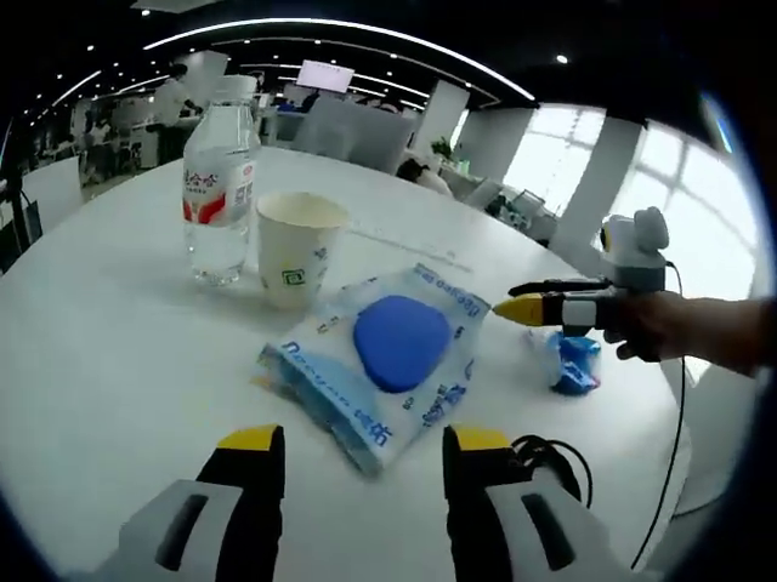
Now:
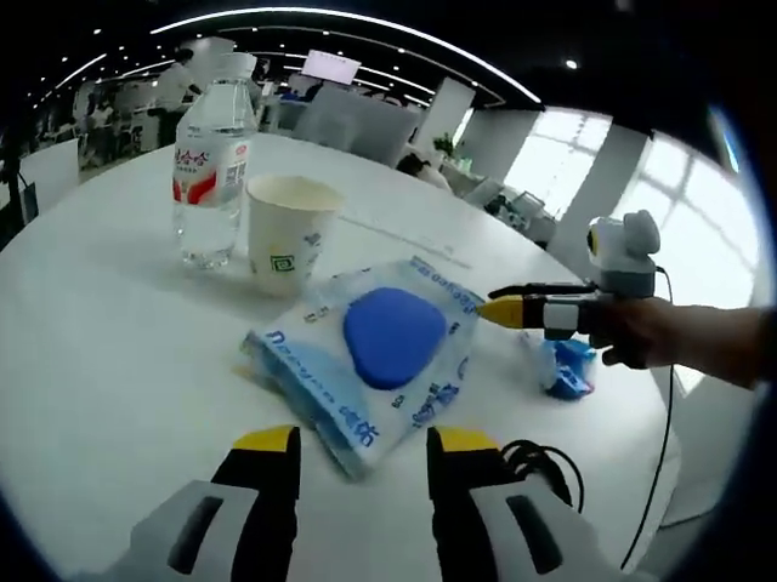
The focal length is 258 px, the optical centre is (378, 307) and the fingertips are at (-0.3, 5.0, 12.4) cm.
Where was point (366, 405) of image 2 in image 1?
[378, 408]
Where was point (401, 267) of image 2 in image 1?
[405, 275]
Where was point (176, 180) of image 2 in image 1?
[186, 200]
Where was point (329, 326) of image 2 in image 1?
[340, 335]
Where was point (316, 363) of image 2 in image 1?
[329, 370]
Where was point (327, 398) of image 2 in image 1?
[342, 403]
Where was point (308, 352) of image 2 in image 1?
[322, 360]
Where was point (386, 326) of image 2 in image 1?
[394, 333]
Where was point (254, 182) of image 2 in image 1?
[262, 201]
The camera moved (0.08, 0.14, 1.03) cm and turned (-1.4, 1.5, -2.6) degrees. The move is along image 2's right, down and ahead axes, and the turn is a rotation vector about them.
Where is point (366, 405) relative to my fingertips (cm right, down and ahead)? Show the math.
Match in image 1: (378, 408)
Lens distortion: small
Without the rotation = (378, 408) rotated by (1.4, -1.5, 2.6) degrees = (367, 401)
Parallax in y = 401 - 405 = -4 px, too small to triangulate
Depth by eye ≈ 15.4 cm
Right of the camera ≈ -0.8 cm
Down from the camera ≈ 6.2 cm
From the fingertips = (right, down, depth) - fingertips = (-0.8, 6.2, 15.4) - (-0.3, 5.0, 12.4) = (-0.5, 1.2, 3.0) cm
Would closing now pinch that exact spot? no
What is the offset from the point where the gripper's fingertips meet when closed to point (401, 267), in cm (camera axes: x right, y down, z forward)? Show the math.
Match in image 1: (405, 275)
Lens distortion: small
Without the rotation = (405, 275) rotated by (1.4, -1.5, 2.6) degrees = (400, 270)
Parallax in y = 270 - 267 = 3 px, too small to triangulate
Depth by eye ≈ 25.6 cm
Right of the camera = (x - centre x) × depth / focal length = (401 - 378) × 25.6 / 258 = 2.3 cm
Down from the camera = (y - centre y) × depth / focal length = (267 - 307) × 25.6 / 258 = -4.0 cm
From the fingertips = (right, down, depth) - fingertips = (2.3, -4.0, 25.6) - (-0.3, 5.0, 12.4) = (2.6, -9.0, 13.2) cm
Would closing now pinch that exact spot? no
